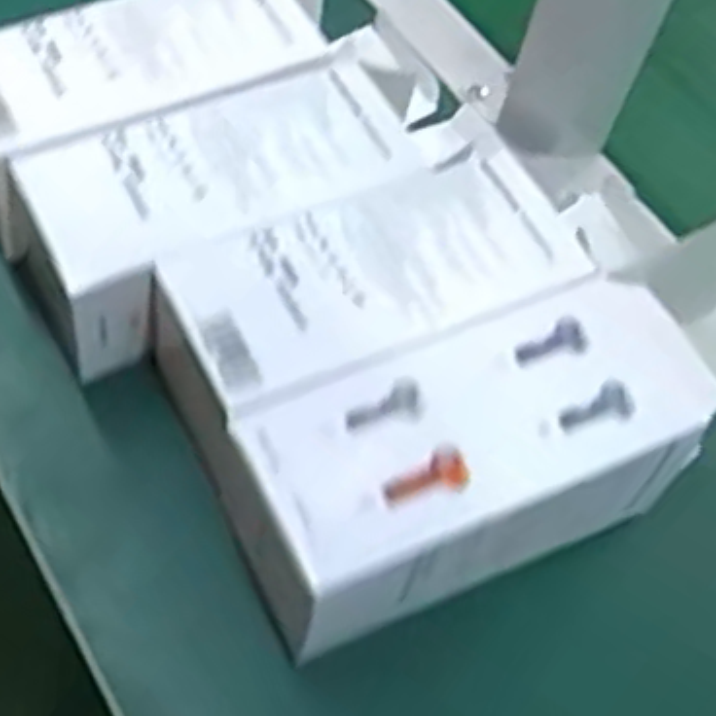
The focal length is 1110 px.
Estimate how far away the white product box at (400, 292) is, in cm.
46.2
